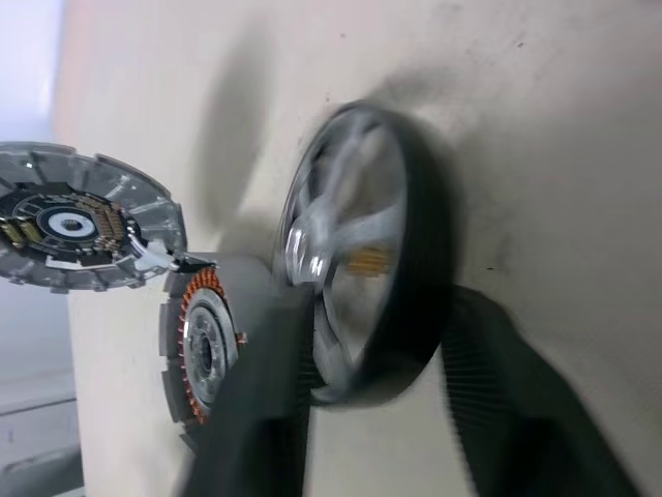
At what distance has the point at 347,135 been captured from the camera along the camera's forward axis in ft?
0.35

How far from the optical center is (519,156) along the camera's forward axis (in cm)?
9.8

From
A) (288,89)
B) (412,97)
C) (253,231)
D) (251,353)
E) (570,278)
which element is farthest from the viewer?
(253,231)

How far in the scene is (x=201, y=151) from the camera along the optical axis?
0.25 m

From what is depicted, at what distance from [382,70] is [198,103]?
6.16 inches

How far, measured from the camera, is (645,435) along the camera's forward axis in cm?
8.1

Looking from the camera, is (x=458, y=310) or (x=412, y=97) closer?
(x=458, y=310)

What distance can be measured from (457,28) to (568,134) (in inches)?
1.69

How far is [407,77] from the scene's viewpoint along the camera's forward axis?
12.3 centimetres

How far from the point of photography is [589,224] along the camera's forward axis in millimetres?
90

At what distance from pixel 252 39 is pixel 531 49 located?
14.6 centimetres

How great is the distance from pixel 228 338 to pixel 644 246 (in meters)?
0.14

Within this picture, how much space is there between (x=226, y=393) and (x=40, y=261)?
0.17m

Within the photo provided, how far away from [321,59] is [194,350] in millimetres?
141

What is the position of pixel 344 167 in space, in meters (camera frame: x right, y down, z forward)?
(0.004, -0.022, 0.107)

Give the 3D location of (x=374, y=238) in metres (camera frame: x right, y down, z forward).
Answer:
(0.010, -0.003, 0.093)

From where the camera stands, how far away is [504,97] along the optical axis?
0.10 metres

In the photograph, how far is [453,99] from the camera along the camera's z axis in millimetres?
110

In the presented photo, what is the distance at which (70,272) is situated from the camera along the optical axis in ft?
0.64

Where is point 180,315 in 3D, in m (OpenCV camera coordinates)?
(-0.075, 0.033, 0.205)

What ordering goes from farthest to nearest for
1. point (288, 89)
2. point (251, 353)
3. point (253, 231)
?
point (253, 231) > point (288, 89) > point (251, 353)

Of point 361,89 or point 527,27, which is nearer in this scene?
point 527,27
